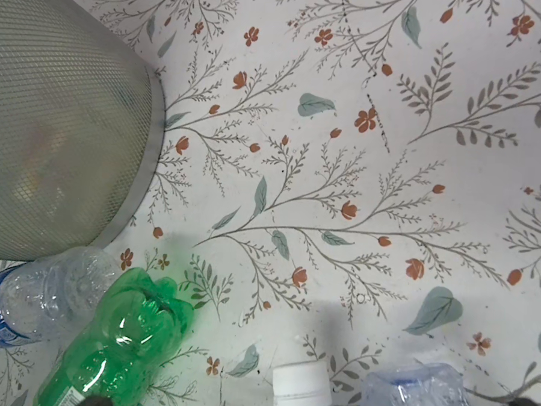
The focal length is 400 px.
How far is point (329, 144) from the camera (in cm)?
29.3
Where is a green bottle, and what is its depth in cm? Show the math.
Pixel: (115, 357)
Edge pixels: (76, 336), (148, 386)
Apparent span = sqrt((148 - 76)^2 + (386 - 336)^2) = 88 px
True span: about 6.0 cm
Distance = focal length * true span / apparent span = 400 * 6.0 / 88 = 27.3 cm
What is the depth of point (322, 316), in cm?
26.2
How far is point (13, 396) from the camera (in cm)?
38.1
